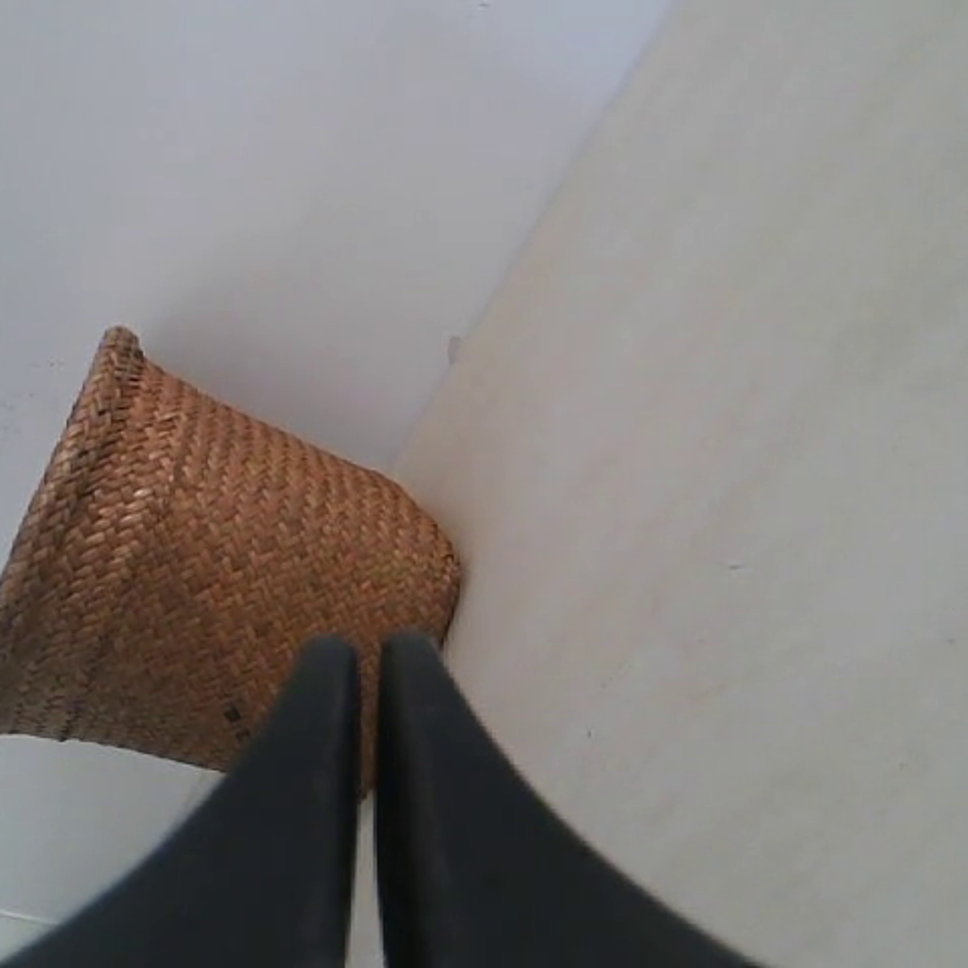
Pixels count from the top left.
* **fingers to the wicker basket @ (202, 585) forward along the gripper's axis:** 36.1 cm
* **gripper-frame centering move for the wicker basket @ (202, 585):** left 8.2 cm, then down 18.0 cm
